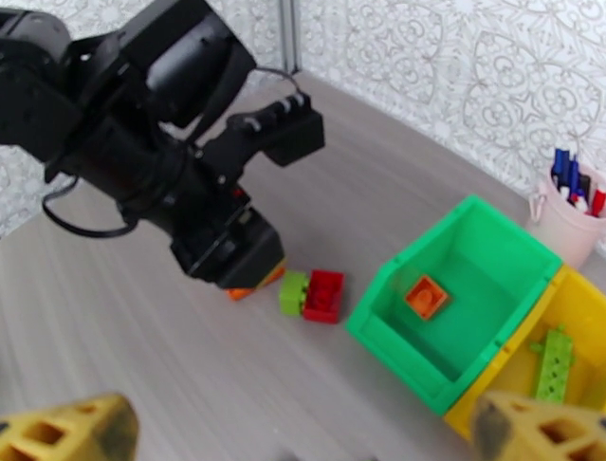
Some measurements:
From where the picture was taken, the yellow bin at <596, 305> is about 0.289 meters away.
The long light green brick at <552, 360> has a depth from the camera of 0.304 meters.
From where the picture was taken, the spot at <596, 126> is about 0.363 meters away.
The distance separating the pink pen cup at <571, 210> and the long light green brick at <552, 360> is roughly 0.145 meters.
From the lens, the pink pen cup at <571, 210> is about 0.311 meters away.
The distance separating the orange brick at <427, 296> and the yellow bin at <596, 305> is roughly 0.177 meters.
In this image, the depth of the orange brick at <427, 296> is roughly 0.371 meters.
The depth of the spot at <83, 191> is 0.530 meters.
